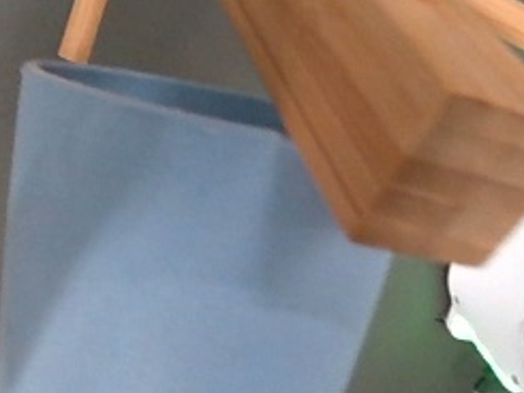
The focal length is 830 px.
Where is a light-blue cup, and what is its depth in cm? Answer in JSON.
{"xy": [189, 300], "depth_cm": 13.6}
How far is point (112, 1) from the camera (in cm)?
44.3
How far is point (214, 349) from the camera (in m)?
0.139
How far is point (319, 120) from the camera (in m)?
0.113
